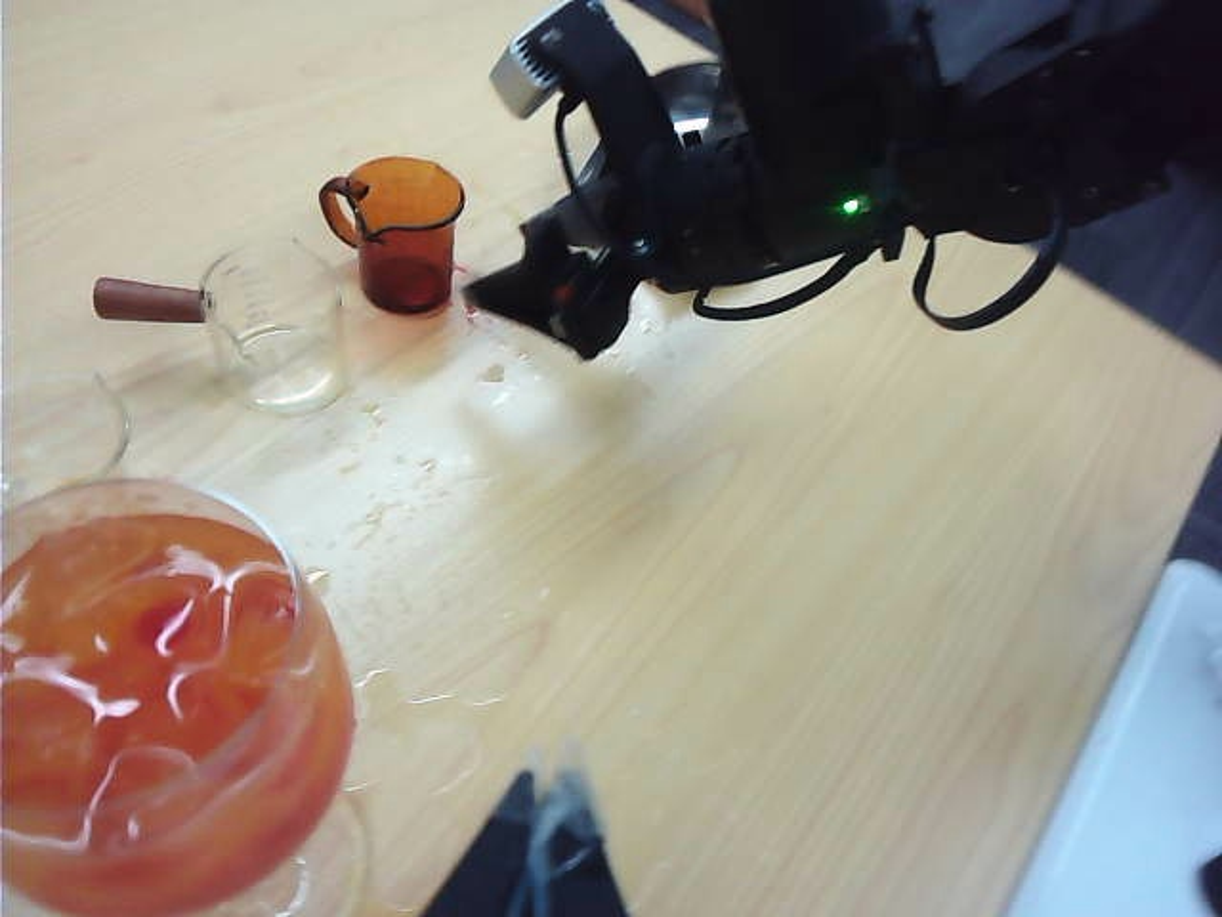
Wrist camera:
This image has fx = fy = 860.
### How much is the width of the amber-brown measuring cup? [inches] Number only.
2.4

### What's the depth of the amber-brown measuring cup in this frame? [inches] Number only.
18.0

